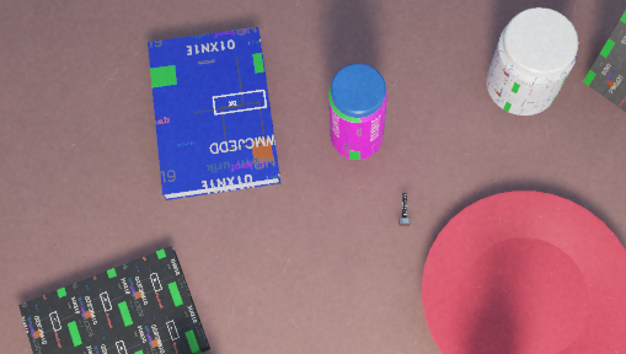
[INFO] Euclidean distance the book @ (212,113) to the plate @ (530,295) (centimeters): 42.7
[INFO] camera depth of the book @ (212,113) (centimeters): 101.1
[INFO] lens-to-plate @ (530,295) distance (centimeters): 93.8
